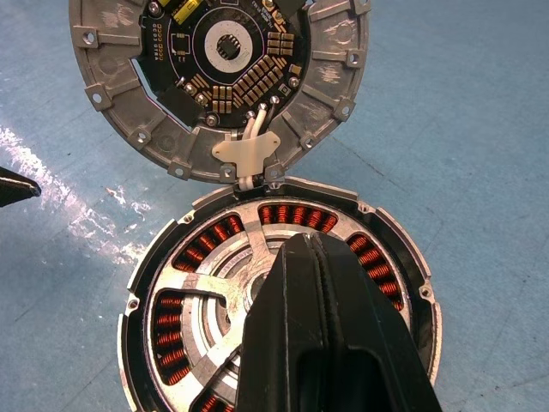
Depth reading at the lid @ [218, 82]? Measure in cm. Return JSON.
=> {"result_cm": 11.3}
What's the z-distance of the point at [188, 342] from the camera? Measure in cm. Return JSON.
=> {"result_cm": 10.7}
Looking at this photo, what's the depth of the point at [523, 266]? Measure in cm. Return JSON.
=> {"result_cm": 13.3}
depth from camera for the point at [26, 253]
Measure in cm. Return JSON.
=> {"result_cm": 16.0}
In three-dimensional space, how far apart are the point at [26, 253] and the lid @ [218, 82]? Measure in cm. Return JSON.
=> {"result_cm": 12.7}
Out of the point at [267, 115] and the point at [332, 277], which one is the farther away? Return JSON.
=> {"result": "point at [267, 115]"}
If I'm looking through this camera, how far away is the point at [515, 269]? Measure in cm. Return JSON.
=> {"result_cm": 13.3}
I want to know how far the point at [250, 49] is from the camera. Measure in cm. Return JSON.
=> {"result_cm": 11.1}
